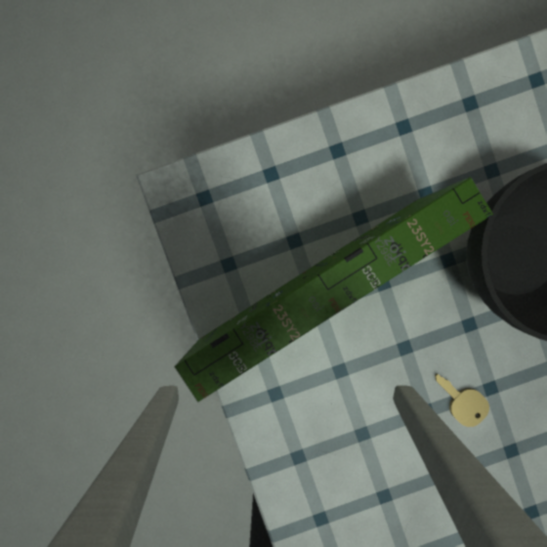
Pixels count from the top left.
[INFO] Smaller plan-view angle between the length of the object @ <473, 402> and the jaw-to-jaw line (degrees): 44
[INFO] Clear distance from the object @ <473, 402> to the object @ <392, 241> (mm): 88
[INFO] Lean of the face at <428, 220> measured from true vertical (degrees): 90
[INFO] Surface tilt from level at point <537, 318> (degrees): 60
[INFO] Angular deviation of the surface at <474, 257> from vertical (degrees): 11
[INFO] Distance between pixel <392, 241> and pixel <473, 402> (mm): 145
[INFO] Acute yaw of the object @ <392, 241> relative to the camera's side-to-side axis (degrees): 33
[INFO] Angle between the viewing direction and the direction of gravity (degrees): 2
